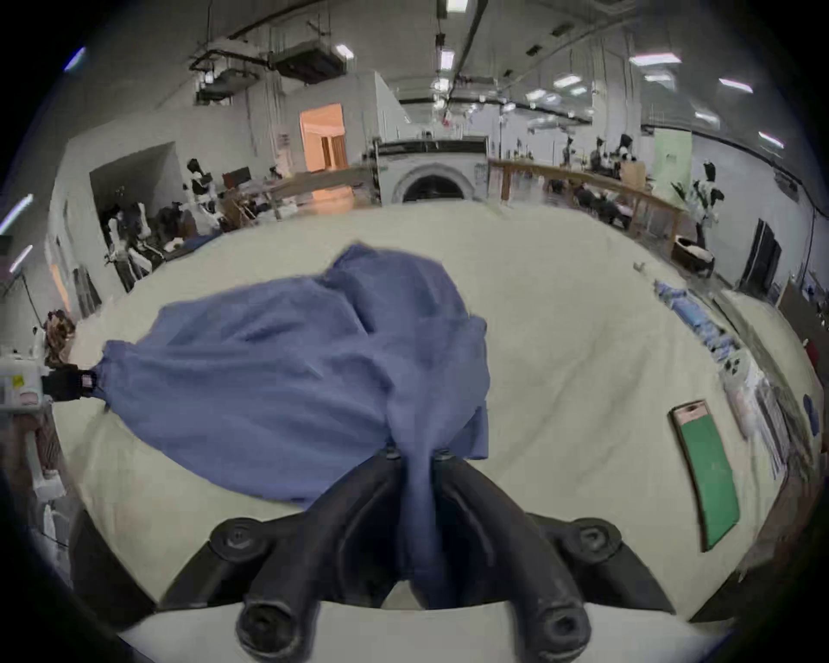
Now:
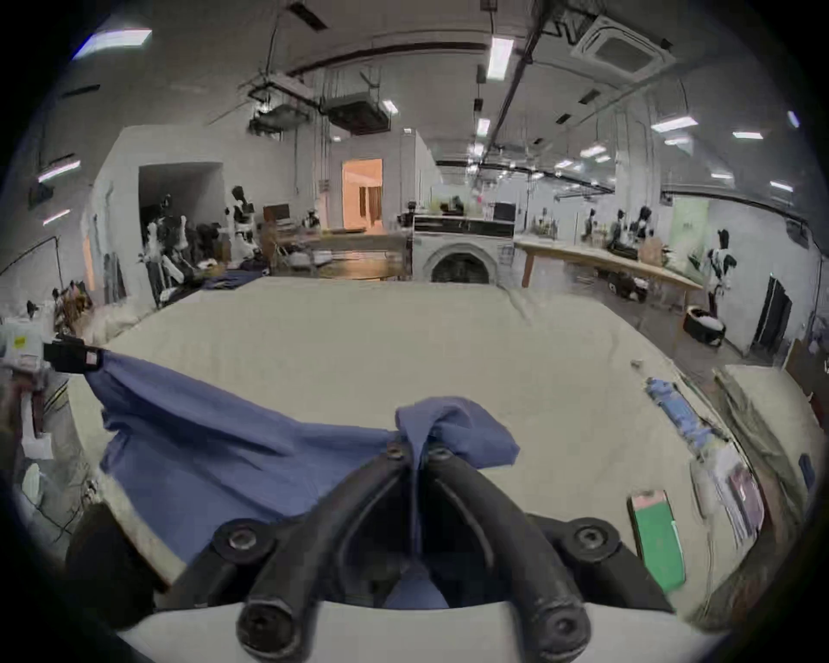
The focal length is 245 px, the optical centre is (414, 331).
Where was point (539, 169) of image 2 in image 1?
[510, 101]
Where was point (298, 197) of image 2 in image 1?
[257, 157]
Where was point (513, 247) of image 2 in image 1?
[487, 164]
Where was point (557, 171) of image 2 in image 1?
[530, 102]
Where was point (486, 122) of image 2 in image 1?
[450, 56]
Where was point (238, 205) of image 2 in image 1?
[196, 177]
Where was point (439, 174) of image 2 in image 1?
[403, 112]
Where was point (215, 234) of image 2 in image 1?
[177, 213]
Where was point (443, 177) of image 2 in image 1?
[409, 115]
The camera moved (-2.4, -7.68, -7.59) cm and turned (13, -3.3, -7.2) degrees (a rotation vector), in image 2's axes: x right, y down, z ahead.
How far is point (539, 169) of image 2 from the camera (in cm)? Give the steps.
Match in image 1: (510, 101)
Lens distortion: too large to triangulate
Estimated depth: about 587.4 cm
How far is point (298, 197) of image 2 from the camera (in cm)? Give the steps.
Match in image 1: (257, 157)
Lens distortion: too large to triangulate
Estimated depth: about 516.2 cm
